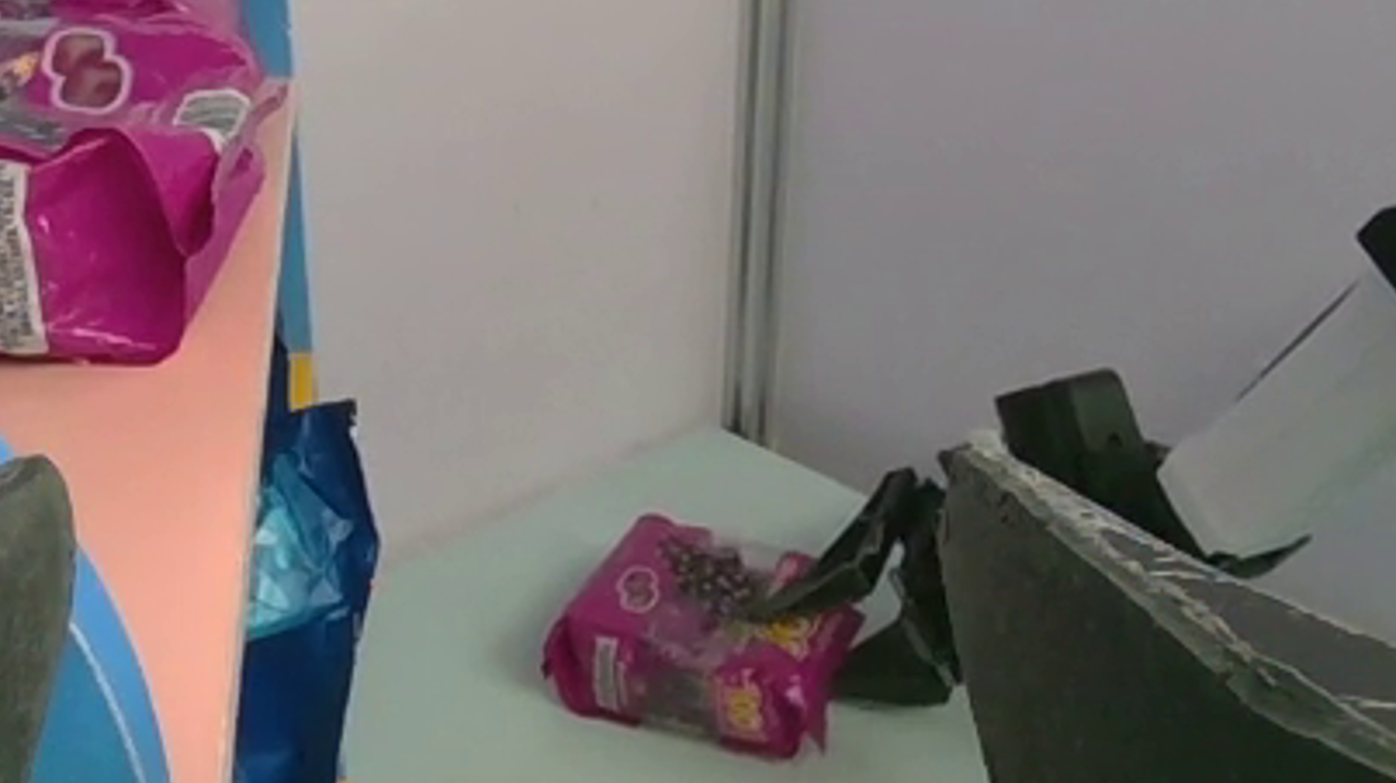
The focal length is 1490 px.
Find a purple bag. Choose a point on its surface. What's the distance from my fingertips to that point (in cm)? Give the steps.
Where the fingertips would meet: pixel (504, 488), depth: about 14.9 cm
Purple bag: pixel (704, 635), depth: about 85.8 cm
Ahead = object depth - fingertip depth = 85.8 - 14.9 = 70.9 cm
Right of the fingertips: about 10.8 cm
Down from the fingertips: about 16.9 cm
Distance = sqrt(ahead^2 + right^2 + down^2) = sqrt(70.9^2 + 10.8^2 + 16.9^2) = 73.7 cm
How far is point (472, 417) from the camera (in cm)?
104.9
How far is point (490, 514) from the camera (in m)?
1.087
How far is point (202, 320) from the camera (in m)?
0.402
